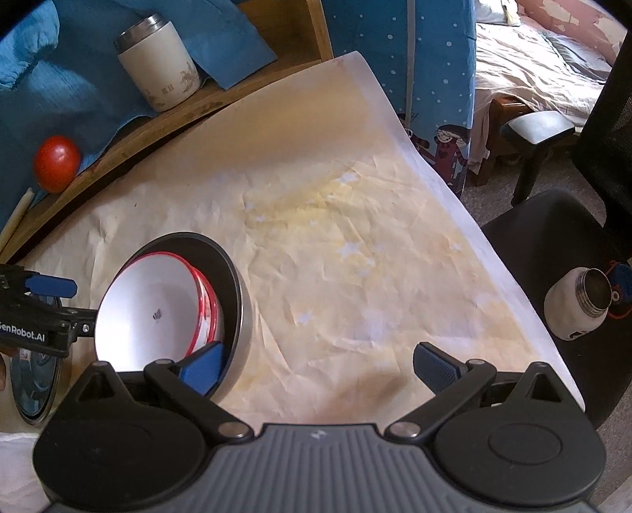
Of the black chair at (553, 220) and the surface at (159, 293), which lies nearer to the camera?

Should be the surface at (159, 293).

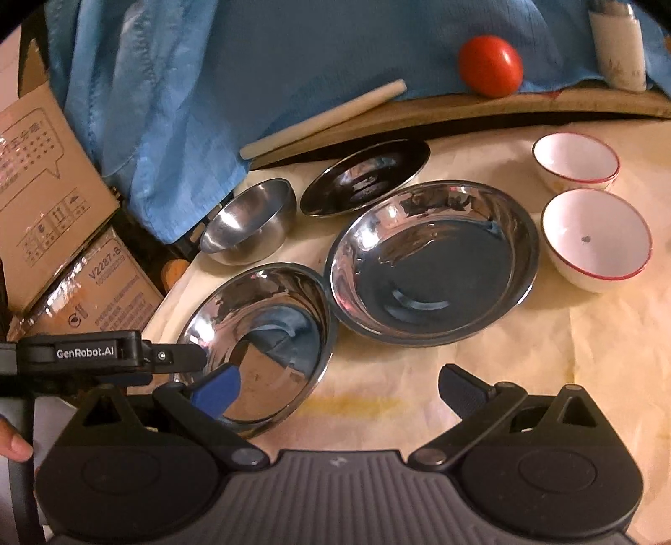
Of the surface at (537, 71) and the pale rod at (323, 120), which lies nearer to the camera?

Should be the surface at (537, 71).

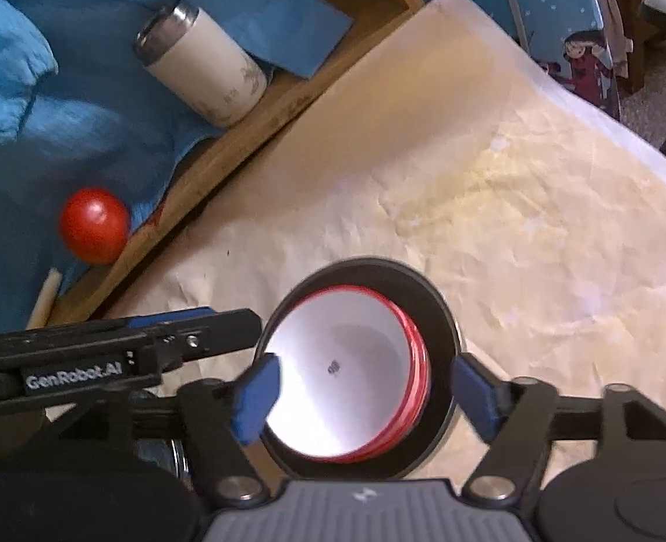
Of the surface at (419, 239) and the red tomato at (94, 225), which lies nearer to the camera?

Should be the surface at (419, 239).

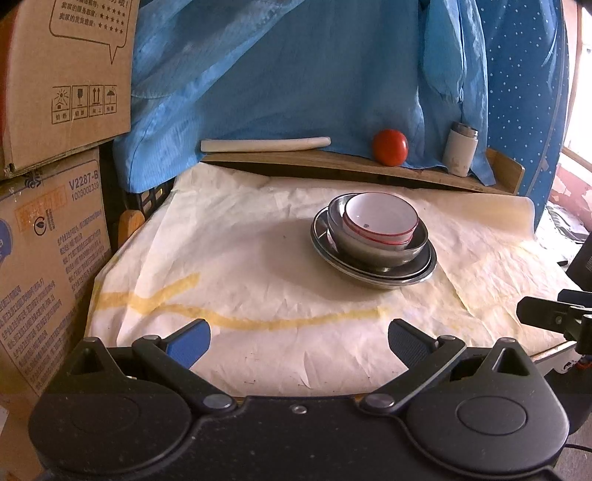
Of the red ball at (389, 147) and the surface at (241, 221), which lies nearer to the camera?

Should be the surface at (241, 221).

